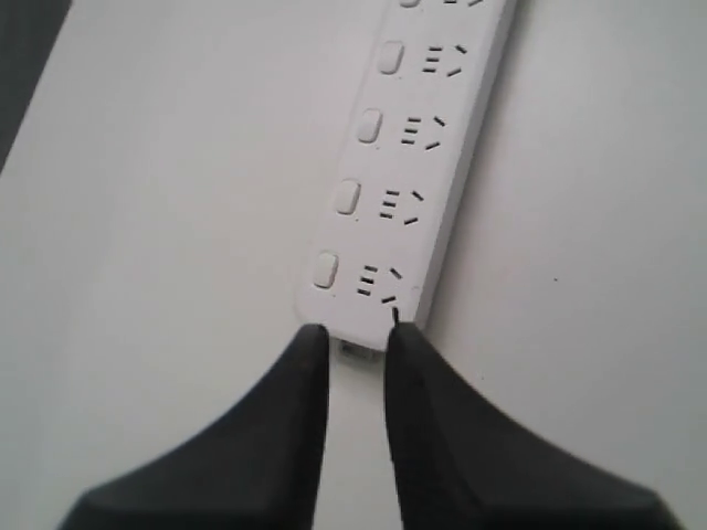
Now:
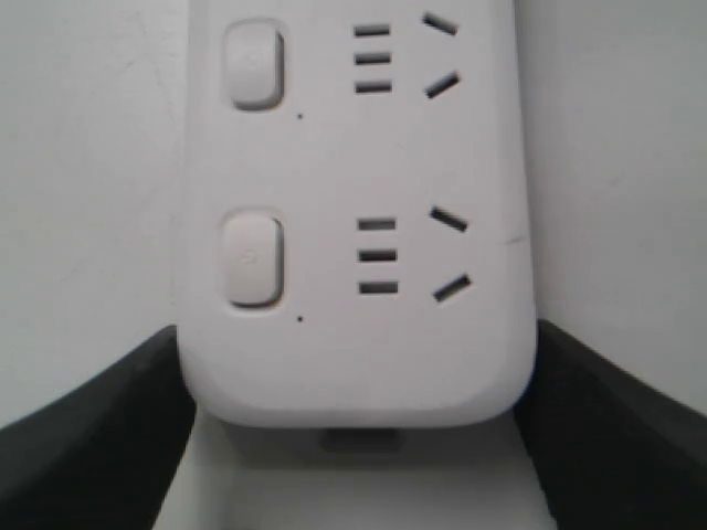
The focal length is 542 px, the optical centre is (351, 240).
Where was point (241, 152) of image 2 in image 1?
[335, 234]
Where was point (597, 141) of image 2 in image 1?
[503, 253]
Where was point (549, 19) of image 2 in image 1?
[499, 191]
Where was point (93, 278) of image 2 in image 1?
[285, 267]
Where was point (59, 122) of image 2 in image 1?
[286, 199]
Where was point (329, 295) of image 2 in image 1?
[349, 290]
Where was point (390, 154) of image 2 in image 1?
[383, 246]
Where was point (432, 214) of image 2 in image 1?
[390, 270]
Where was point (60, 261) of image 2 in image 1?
[275, 257]
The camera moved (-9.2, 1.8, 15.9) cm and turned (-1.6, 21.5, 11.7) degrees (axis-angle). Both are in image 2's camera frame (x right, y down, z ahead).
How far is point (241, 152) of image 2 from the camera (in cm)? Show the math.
Match in image 1: (335, 234)
Lens distortion: small
With the camera's turn undone = (335, 234) rotated by (1.6, -21.5, -11.7) degrees = (118, 243)
Disparity in x = 118 − 241 = -123 px
Pixels from centre = 118 − 351 = -233 px
Depth = (focal length × move right − pixels from centre × move ahead) / disparity = (542 × (-9.2) − (-233) × 15.9) / (-123) = (-4986.4 − (-3704.7)) / (-123) = -1281.7 / (-123) = 10.4 cm
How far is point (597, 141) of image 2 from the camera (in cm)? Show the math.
Match in image 1: (503, 253)
Lens distortion: small
With the camera's turn undone = (503, 253) rotated by (1.6, -21.5, -11.7) degrees = (295, 228)
Disparity in x = 295 − 597 = -302 px
Pixels from centre = 295 − 351 = -56 px
Depth = (focal length × move right − pixels from centre × move ahead) / disparity = (542 × (-9.2) − (-56) × 15.9) / (-302) = (-4986.4 − (-890.4)) / (-302) = -4096 / (-302) = 13.6 cm
